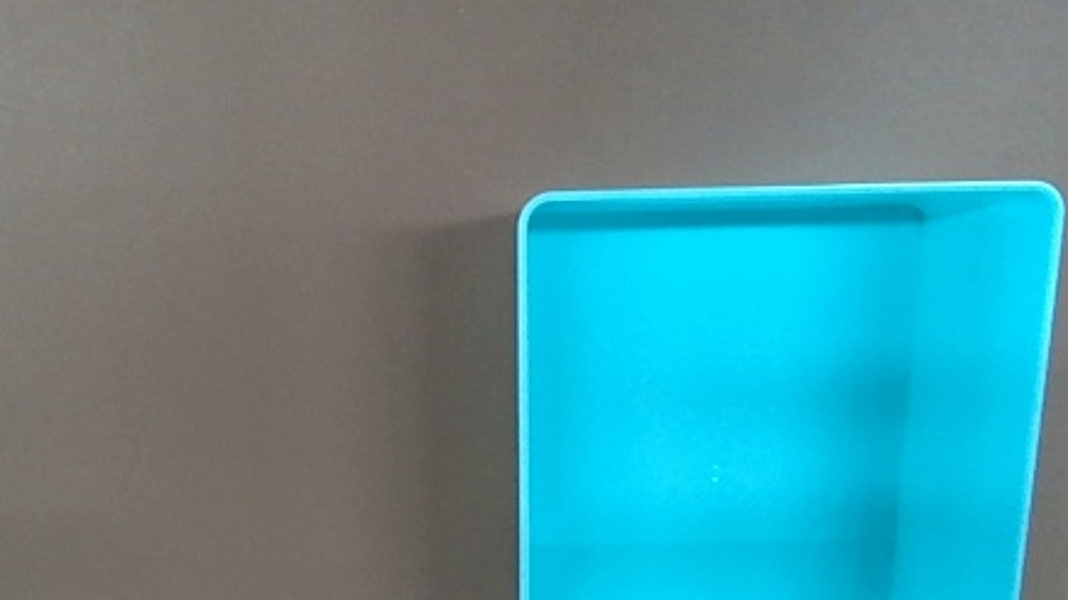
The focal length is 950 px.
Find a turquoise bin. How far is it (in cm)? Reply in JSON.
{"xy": [782, 385], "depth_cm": 53.1}
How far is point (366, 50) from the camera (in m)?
0.49
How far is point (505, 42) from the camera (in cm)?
49.3
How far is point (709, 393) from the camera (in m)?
0.53
